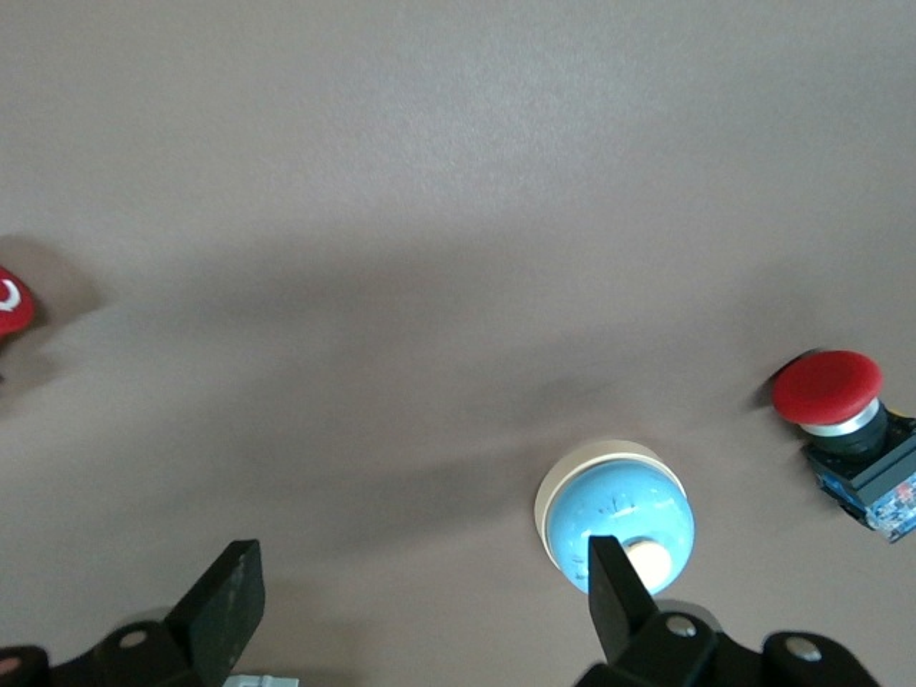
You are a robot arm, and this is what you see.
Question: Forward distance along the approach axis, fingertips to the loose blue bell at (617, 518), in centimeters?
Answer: 4.2 cm

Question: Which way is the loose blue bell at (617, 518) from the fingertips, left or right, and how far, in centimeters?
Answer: right: 7.0 cm

